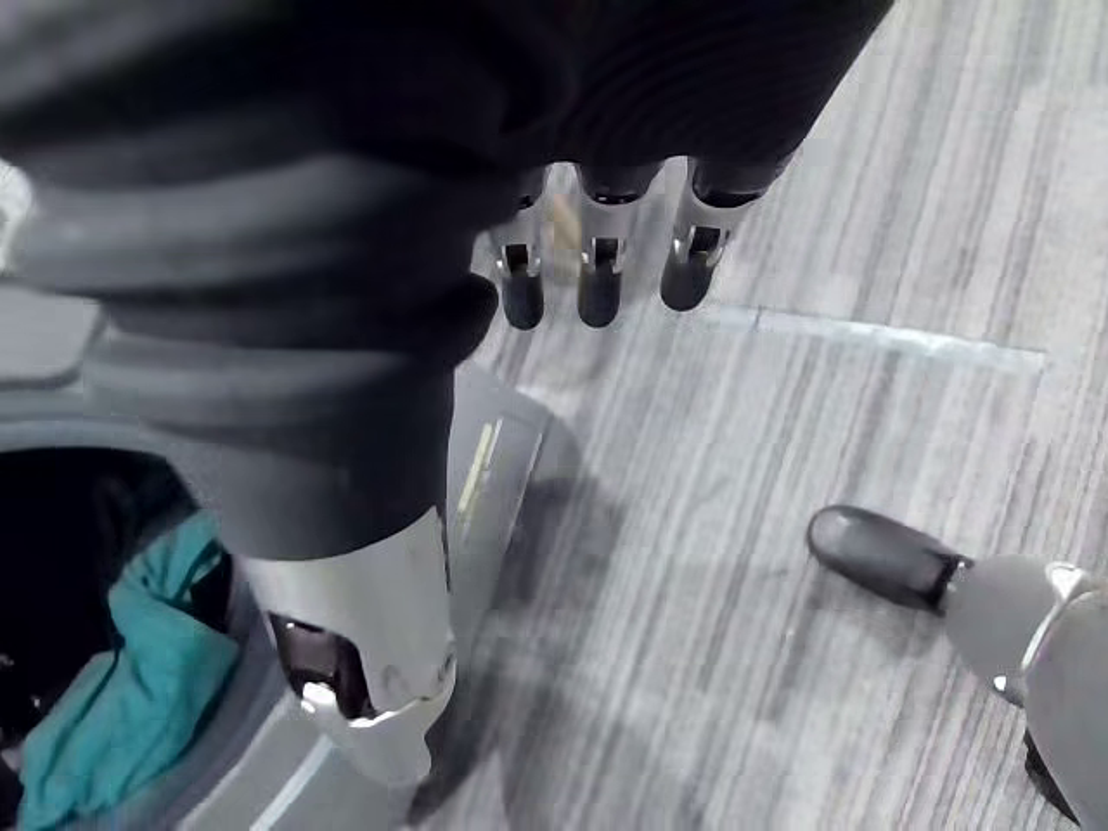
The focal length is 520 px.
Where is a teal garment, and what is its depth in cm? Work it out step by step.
Position in the image: (125, 719)
Endpoints: (91, 660), (200, 721)
Span in pixels = √((200 − 91)² + (721 − 660)²) = 125 px
Physical span ≈ 8.4 cm
Depth = focal length × physical span / span in pixels = 520 × 8.4 / 125 = 34.9 cm
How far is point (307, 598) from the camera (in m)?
0.055
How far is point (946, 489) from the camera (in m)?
0.483
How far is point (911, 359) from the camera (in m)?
0.513
